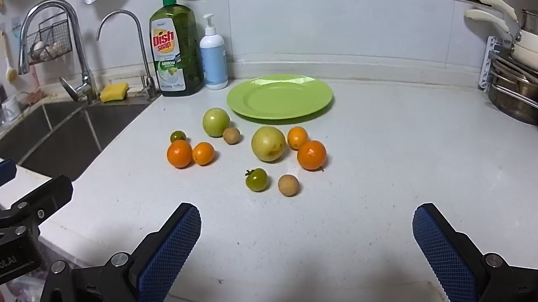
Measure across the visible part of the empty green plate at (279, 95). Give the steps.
True size ≈ 22.0 cm
Edge pixels: (226, 100), (333, 95)
Size in pixels = √((333 - 226)² + (100 - 95)²) = 107 px
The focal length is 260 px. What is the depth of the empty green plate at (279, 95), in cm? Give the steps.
Distance from the camera = focal length × true size / size in pixels = 260 × 22.0 / 107 = 53.5 cm
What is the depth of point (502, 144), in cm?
40.5
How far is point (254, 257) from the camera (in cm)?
23.7
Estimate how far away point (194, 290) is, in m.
0.196
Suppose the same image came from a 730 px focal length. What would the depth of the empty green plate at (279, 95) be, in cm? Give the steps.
Distance from the camera = focal length × true size / size in pixels = 730 × 22.0 / 107 = 150.1 cm
